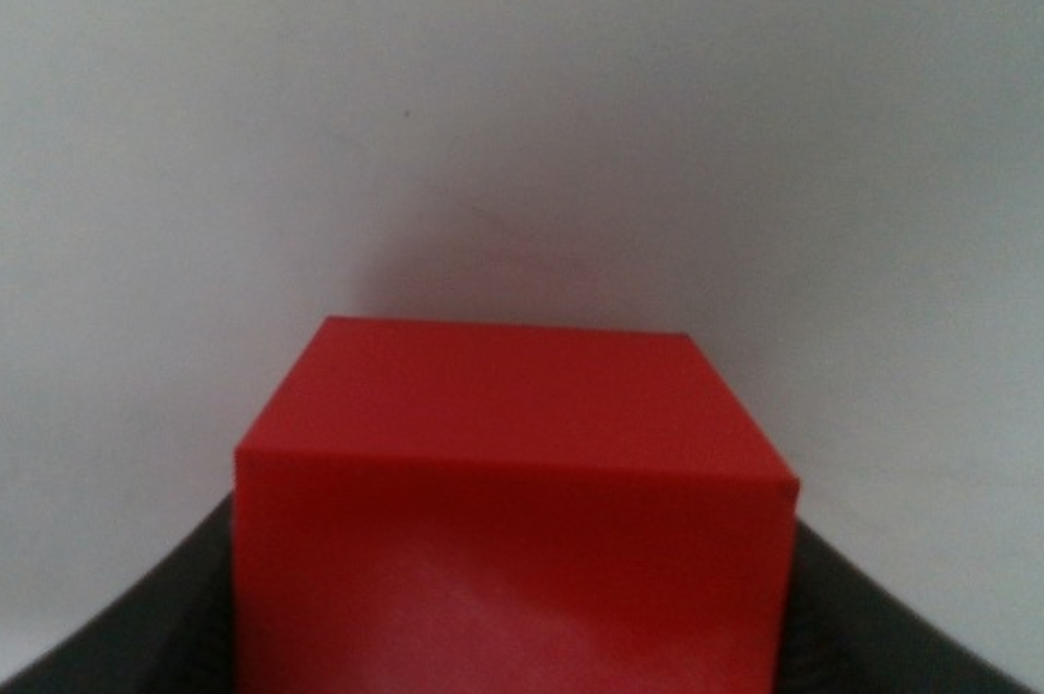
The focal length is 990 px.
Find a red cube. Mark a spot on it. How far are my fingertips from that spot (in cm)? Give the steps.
Where the fingertips would meet: pixel (492, 562), depth ~ 11.9 cm
Red cube: pixel (507, 503), depth ~ 9.0 cm
Ahead = object depth - fingertip depth = 9.0 - 11.9 = -2.9 cm
Right of the fingertips ~ 0.0 cm
Down from the fingertips ~ -1.3 cm
Distance = sqrt(ahead**2 + right**2 + down**2) = sqrt((-2.9)**2 + 0.0**2 + (-1.3)**2) = 3.2 cm
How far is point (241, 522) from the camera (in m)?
0.09
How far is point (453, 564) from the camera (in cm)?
9.1
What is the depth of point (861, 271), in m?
0.14
